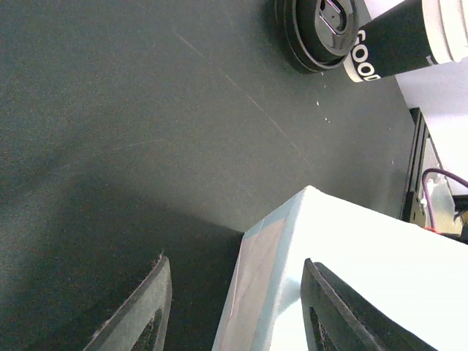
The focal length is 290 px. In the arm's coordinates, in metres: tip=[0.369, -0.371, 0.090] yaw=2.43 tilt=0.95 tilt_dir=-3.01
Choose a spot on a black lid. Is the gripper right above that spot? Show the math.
Black lid: at (322, 28)
Spot straight below the gripper: (134, 261)
Error right in the picture ~ 0.133 m
Error up in the picture ~ 0.192 m
Picture right, in the arm's axes = (cos(yaw), sin(yaw)) = (cos(2.43), sin(2.43)) = (-0.757, 0.653)
Picture up, in the arm's axes = (-sin(yaw), cos(yaw)) = (-0.653, -0.757)
Move = error right * picture right + error up * picture up = 0.133 * (-0.757, 0.653) + 0.192 * (-0.653, -0.757) = (-0.226, -0.058) m
Target = tip + move = (0.369, -0.371) + (-0.226, -0.058) = (0.143, -0.429) m
Length of the move = sqrt((-0.226)**2 + (-0.058)**2) = 0.233 m
Lined up (within 0.02 m)? 0.233 >= 0.02, so no
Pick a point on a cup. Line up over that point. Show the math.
Cup: at (418, 34)
Spot straight below the gripper: (134, 261)
Error right in the picture ~ 0.245 m
Error up in the picture ~ 0.220 m
Picture right, in the arm's axes = (cos(yaw), sin(yaw)) = (cos(2.43), sin(2.43)) = (-0.757, 0.653)
Picture up, in the arm's axes = (-sin(yaw), cos(yaw)) = (-0.653, -0.757)
Move = error right * picture right + error up * picture up = 0.245 * (-0.757, 0.653) + 0.220 * (-0.653, -0.757) = (-0.329, -0.007) m
Target = tip + move = (0.369, -0.371) + (-0.329, -0.007) = (0.040, -0.378) m
Length of the move = sqrt((-0.329)**2 + (-0.007)**2) = 0.329 m
Lined up to begin with (within 0.02 m)? 0.329 >= 0.02, so no
